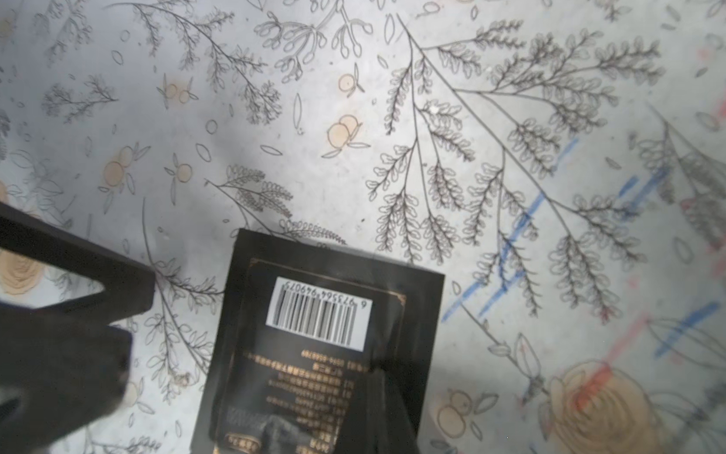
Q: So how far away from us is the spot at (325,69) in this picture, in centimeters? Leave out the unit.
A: 12.1
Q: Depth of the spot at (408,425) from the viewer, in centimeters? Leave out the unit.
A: 7.0
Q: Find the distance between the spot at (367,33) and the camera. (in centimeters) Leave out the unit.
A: 11.8
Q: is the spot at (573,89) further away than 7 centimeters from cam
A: yep
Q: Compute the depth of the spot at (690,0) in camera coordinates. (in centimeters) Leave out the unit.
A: 8.7
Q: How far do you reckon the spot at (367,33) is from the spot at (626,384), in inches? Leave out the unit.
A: 5.6
